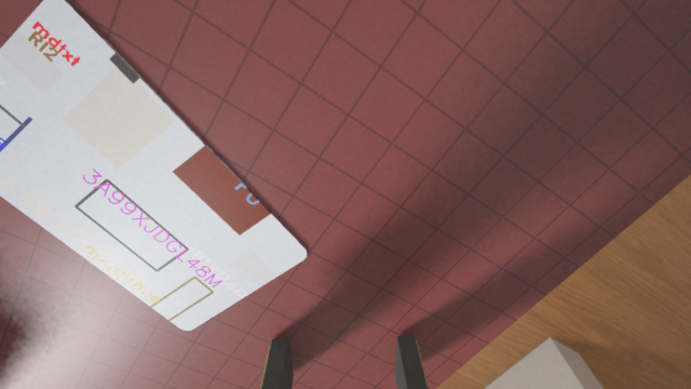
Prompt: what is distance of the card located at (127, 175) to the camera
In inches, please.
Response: From the viewpoint of this photo, the card located at (127, 175) is 3.7in away.

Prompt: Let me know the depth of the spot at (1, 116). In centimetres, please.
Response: The depth of the spot at (1, 116) is 8.6cm.

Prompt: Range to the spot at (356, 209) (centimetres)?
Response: The camera sees the spot at (356, 209) at a depth of 10.1cm.

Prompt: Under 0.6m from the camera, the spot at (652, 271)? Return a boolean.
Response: false

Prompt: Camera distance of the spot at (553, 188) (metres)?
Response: The spot at (553, 188) sits 0.100m from the camera.

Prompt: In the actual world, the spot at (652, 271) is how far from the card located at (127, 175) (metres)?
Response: Going straight from the spot at (652, 271) to the card located at (127, 175) covers 1.632m.

